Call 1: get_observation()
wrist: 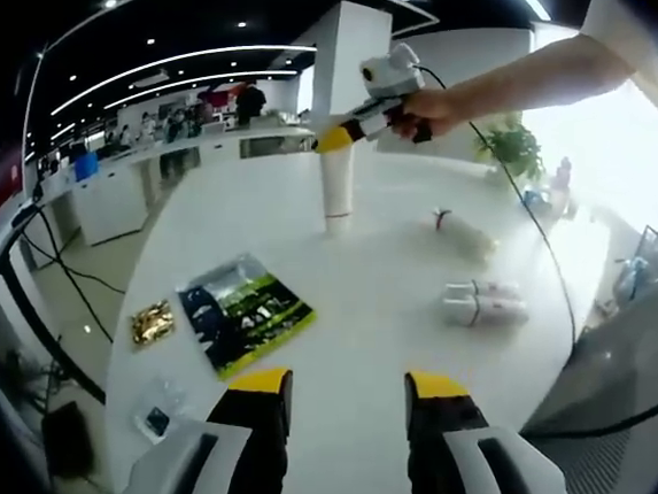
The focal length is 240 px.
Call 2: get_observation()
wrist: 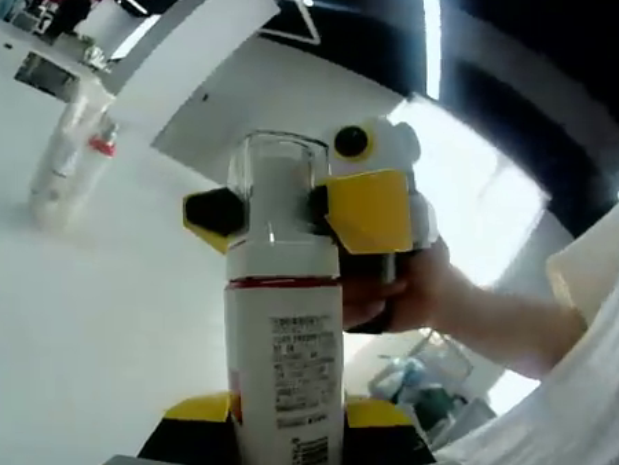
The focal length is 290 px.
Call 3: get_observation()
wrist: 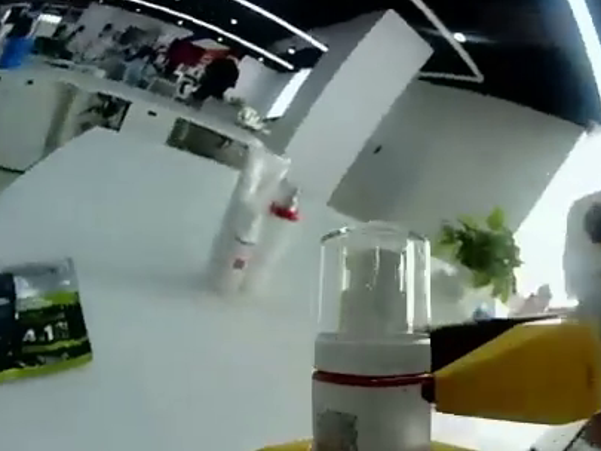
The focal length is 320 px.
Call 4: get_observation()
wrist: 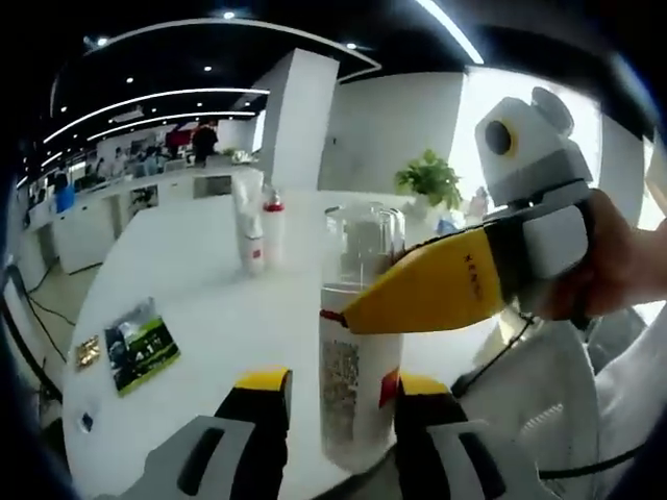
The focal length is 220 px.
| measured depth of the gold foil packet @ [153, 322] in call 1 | 8.7in. |
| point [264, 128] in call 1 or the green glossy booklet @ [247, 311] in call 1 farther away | Point [264, 128] in call 1. |
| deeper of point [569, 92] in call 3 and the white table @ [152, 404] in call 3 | Point [569, 92] in call 3. |
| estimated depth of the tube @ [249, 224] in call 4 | 13.7in. |
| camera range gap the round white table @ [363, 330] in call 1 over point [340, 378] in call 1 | 1.8in. |
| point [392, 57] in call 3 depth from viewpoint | 104.5in. |
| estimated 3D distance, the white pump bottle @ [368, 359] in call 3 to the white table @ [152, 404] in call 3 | 8.8in. |
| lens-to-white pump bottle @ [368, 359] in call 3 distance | 2.6in. |
